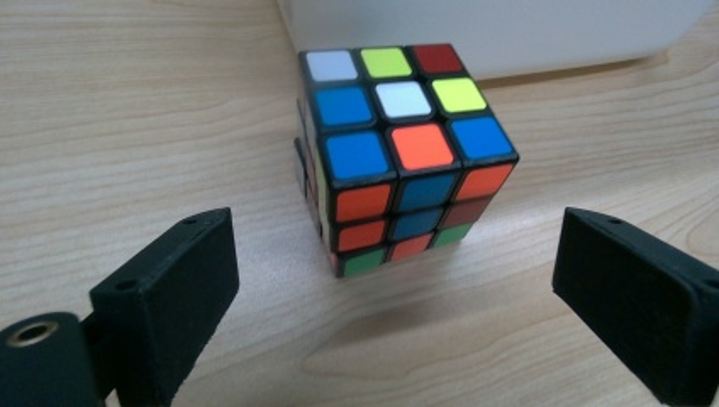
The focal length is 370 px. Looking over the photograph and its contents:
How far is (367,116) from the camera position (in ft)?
0.351

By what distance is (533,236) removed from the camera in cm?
15.8

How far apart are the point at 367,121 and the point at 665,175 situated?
0.574ft

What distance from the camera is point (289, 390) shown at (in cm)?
11.7

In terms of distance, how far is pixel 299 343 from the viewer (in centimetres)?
12.5

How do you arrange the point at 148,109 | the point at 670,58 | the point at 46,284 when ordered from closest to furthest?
the point at 46,284
the point at 148,109
the point at 670,58

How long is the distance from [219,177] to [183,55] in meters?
0.087

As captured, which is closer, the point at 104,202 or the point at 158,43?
the point at 104,202

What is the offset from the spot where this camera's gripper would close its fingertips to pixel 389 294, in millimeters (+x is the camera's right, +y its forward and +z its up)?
(1, 25, -26)

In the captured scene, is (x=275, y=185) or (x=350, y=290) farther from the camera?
(x=275, y=185)

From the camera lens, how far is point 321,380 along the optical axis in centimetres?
12.0

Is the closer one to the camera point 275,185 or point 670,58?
point 275,185

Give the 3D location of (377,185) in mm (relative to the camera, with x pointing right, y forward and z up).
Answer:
(5, 97, 5)

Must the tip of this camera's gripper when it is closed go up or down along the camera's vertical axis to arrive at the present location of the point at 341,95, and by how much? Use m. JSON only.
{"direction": "up", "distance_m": 0.040}

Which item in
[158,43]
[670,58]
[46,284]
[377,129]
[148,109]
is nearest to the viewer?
[377,129]

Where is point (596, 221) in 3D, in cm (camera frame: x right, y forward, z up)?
(5.2, 8.1, -0.4)

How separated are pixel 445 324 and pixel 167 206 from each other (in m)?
0.118

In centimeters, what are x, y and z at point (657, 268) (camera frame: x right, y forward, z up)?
(5.3, 6.5, -1.2)

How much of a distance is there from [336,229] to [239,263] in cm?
5.0

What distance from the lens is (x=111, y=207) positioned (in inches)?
5.70

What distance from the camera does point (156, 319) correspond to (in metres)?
0.062

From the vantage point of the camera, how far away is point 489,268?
14.8cm

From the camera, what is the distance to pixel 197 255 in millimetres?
74

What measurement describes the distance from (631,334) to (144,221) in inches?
6.12

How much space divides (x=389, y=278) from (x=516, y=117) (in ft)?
0.393

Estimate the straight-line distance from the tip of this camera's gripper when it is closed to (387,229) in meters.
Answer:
0.006

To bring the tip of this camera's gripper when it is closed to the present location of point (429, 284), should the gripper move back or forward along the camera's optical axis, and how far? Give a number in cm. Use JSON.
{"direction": "forward", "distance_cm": 2.8}
